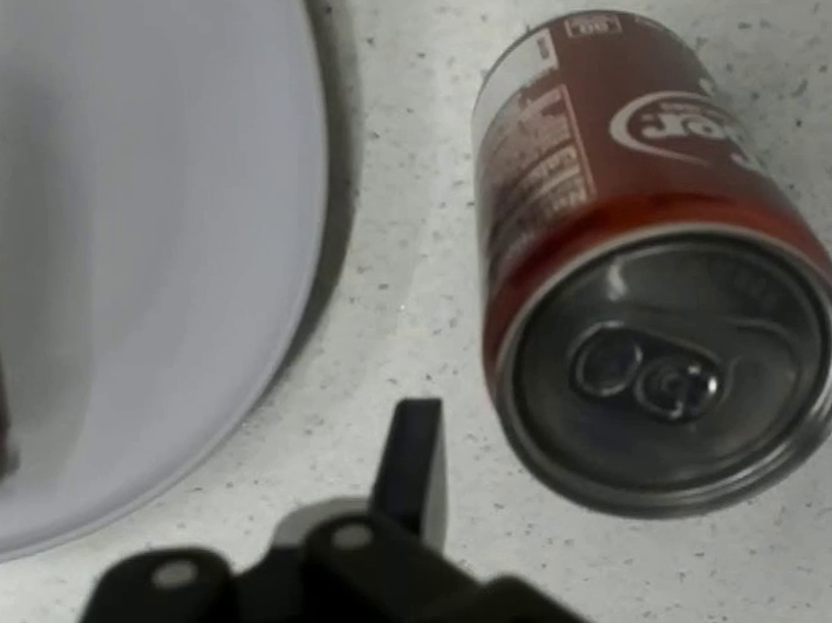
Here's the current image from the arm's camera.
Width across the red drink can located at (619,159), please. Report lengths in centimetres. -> 4.9 centimetres
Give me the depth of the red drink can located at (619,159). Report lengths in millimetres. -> 152 millimetres
